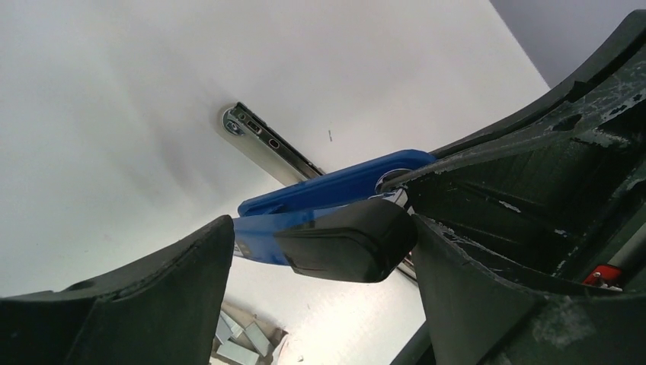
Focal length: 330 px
Can you tell how far the spot at (129, 192) is from the camera (cm)?
Looks like 27.4 cm.

Between the spot at (264, 232) and the spot at (163, 24), what's closest to the camera?
The spot at (264, 232) sits closer.

What's the camera depth reading for the spot at (95, 217) (cm)?
Depth: 26.2 cm.

Please tell me the depth of the spot at (276, 171) as seen from the camera. Measure in cm.
31.8 cm, roughly.

Estimate the distance from the camera to the spot at (84, 55). Measure in cm.
The spot at (84, 55) sits about 28.1 cm away.

